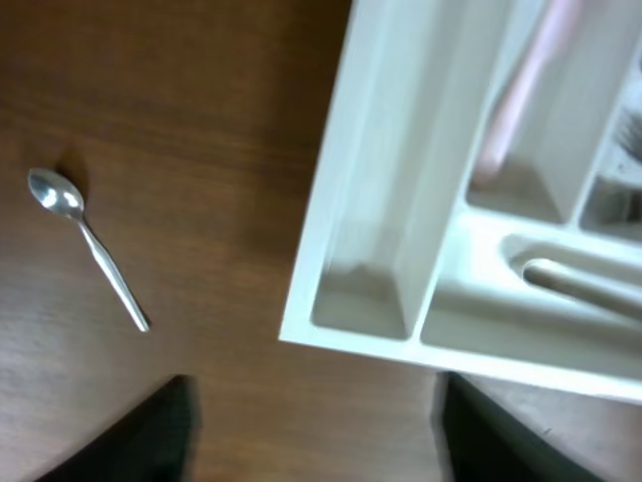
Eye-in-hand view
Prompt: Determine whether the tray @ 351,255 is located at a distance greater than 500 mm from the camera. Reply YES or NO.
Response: NO

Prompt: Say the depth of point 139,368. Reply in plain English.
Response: The camera is 348 mm from point 139,368.

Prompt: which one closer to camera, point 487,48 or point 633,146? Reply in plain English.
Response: I'd say point 487,48.

